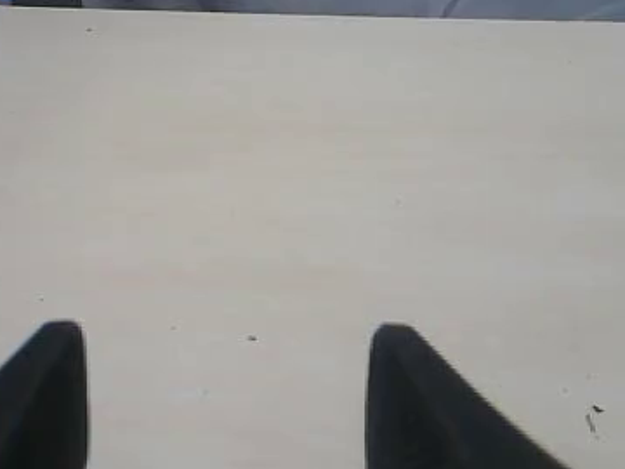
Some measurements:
What is the depth value of the spot at pixel x=143, y=369 (meters)? Number only.
0.365
Along the viewing direction, how far away is the spot at pixel x=450, y=263 (meters)? Number only.
0.432
Give the depth of the spot at pixel x=143, y=172 relative to the camera. I need it in meters. Number only.
0.484
If you measured straight from the spot at pixel x=231, y=296 to the spot at pixel x=143, y=369 with a ruler, what would you get (meters)? Number only.
0.059
From the camera, how far is the spot at pixel x=223, y=374 (meters)? Number only.
0.366
Let me know the depth of the spot at pixel x=365, y=296. I need it in meters. Number only.
0.409
How much is the distance from the spot at pixel x=450, y=263 to the spot at pixel x=365, y=296 (meters)? Number only.
0.051
Distance, the spot at pixel x=223, y=374 to the spot at pixel x=276, y=110 (meters)? Number only.
0.232
